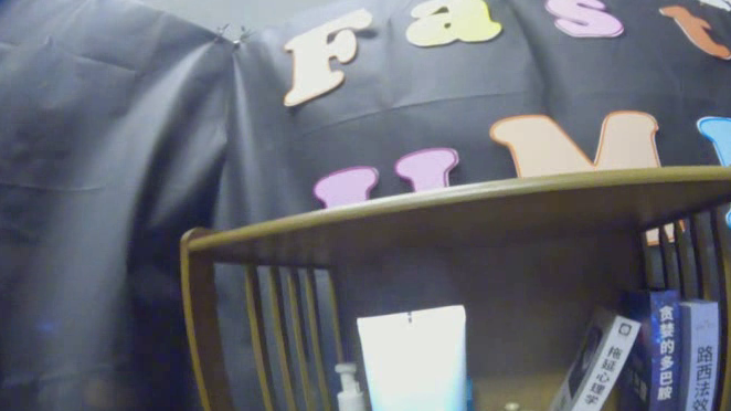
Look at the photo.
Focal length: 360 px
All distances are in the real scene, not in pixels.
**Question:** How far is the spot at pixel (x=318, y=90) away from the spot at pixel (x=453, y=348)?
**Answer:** 36.2 inches

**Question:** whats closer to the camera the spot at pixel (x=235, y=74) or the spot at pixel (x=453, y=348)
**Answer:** The spot at pixel (x=453, y=348)

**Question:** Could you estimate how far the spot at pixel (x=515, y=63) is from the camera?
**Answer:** 27.1 inches

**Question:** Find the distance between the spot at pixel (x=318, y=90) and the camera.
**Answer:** 36.4 inches

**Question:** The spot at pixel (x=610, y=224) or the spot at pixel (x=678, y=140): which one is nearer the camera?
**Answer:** The spot at pixel (x=610, y=224)

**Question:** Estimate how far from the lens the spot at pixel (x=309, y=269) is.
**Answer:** 22.0 inches

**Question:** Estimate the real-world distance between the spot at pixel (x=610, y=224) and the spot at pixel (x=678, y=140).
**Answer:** 12.8 inches

